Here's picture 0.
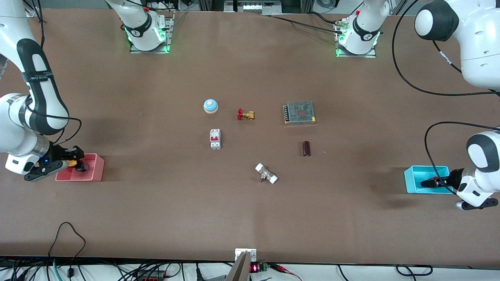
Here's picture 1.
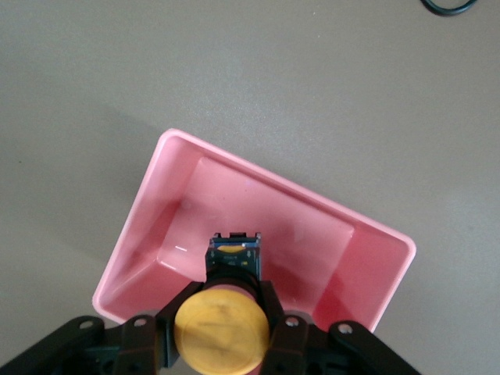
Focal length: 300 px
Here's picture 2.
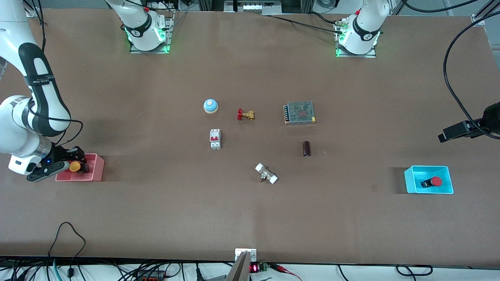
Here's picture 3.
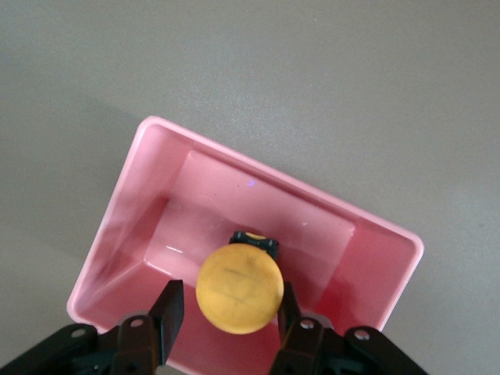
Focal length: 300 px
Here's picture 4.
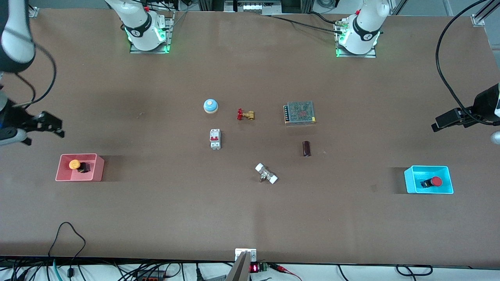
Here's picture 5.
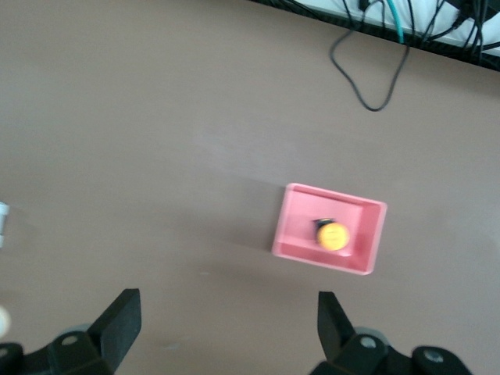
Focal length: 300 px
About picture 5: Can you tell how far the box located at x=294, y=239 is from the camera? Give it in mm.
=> Maybe 502mm.
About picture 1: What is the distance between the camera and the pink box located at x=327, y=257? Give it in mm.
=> Maybe 227mm.
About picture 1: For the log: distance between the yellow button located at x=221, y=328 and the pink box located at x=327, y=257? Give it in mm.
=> Around 131mm, point to point.
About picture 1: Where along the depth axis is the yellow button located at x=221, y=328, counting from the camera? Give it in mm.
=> 115mm, roughly.
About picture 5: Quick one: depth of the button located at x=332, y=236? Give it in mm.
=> 423mm or so.
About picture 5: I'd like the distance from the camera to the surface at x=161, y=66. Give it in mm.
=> Its depth is about 498mm.
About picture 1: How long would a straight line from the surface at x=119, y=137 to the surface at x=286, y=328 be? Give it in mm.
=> It's about 183mm.
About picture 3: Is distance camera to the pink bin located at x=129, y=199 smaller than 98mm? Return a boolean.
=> False
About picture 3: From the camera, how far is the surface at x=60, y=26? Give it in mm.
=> That's 205mm.
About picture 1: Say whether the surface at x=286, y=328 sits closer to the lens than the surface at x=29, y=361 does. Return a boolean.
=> False
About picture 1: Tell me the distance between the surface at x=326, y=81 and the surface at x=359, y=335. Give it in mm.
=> Somewhere around 170mm.
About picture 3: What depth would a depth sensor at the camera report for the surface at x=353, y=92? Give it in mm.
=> Somewhere near 202mm.
